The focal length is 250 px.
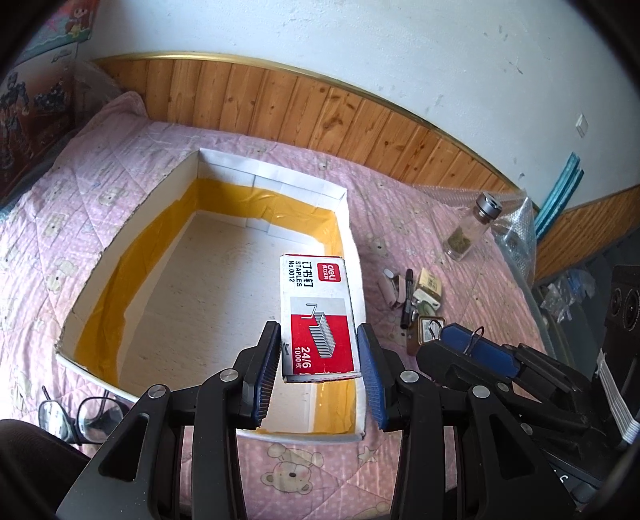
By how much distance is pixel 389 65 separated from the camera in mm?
478

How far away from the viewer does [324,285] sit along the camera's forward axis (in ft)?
0.43

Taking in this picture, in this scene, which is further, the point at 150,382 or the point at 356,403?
the point at 150,382

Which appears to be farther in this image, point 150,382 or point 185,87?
point 185,87

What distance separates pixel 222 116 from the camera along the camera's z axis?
57.9cm

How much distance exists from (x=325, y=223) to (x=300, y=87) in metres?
0.44

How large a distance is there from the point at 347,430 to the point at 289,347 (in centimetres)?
9.7

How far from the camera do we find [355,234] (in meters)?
0.48

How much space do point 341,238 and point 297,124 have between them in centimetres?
48.6

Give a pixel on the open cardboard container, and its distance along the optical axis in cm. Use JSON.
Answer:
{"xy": [120, 236], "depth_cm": 16.6}

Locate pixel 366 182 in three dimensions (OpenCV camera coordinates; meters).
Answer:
(0.140, -0.234, 0.658)

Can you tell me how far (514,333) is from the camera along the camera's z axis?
465mm

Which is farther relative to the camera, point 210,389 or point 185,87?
point 185,87

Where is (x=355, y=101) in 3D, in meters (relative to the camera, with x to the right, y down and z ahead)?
(0.106, -0.450, 0.566)

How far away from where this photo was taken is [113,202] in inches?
12.58

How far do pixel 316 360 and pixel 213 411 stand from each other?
5.5 cm

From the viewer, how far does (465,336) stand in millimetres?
131

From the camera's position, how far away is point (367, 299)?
38.2 centimetres
